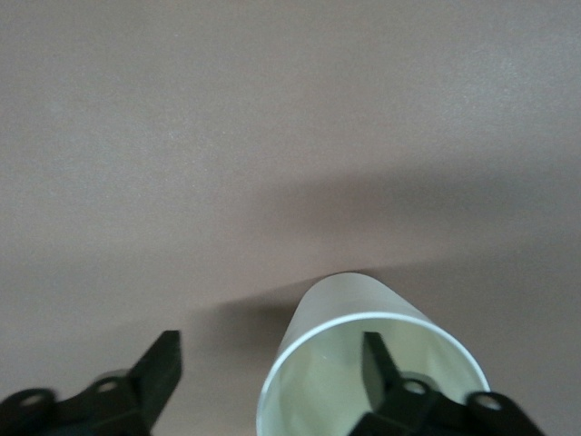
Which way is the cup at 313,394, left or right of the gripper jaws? Right
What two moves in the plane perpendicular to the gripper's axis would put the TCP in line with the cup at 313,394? Right by 20 millimetres; down by 23 millimetres
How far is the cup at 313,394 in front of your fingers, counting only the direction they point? 6 millimetres
